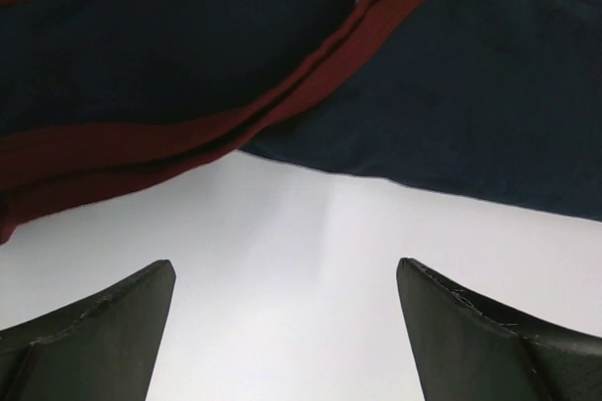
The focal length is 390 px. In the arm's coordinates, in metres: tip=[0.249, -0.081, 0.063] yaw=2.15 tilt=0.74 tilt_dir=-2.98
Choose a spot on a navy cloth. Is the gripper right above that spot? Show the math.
Navy cloth: at (477, 103)
Where the gripper would land: (247, 236)
Error right in the picture ≈ 0.137 m
Error up in the picture ≈ 0.069 m
Picture right, in the arm's axes = (cos(yaw), sin(yaw)) = (cos(2.15), sin(2.15)) = (-0.547, 0.837)
Picture up, in the arm's axes = (-sin(yaw), cos(yaw)) = (-0.837, -0.547)
Move = error right × picture right + error up × picture up = 0.137 × (-0.547, 0.837) + 0.069 × (-0.837, -0.547) = (-0.133, 0.077) m
New position = tip + move = (0.249, -0.081) + (-0.133, 0.077) = (0.116, -0.004) m
Length of the move = √((-0.133)² + 0.077²) = 0.154 m
Lined up (within 0.02 m)? 0.154 ≥ 0.02, so no
